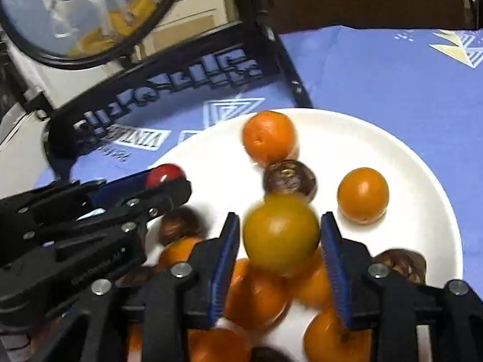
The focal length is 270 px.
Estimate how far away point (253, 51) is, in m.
0.318
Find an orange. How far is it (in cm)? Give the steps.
Position in the image: (363, 192)
Endpoints: (363, 167), (363, 224)
Apparent size = 224 − 167 = 57 px
True size ≈ 3.7 cm
Distance from the camera = focal length × true size ÷ apparent size = 270 × 3.7 ÷ 57 = 17.5 cm
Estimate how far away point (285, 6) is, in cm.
92.9
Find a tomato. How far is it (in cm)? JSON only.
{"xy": [166, 173], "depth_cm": 17.3}
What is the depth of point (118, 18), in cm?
24.9
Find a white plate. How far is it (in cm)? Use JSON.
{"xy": [336, 145], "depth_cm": 21.8}
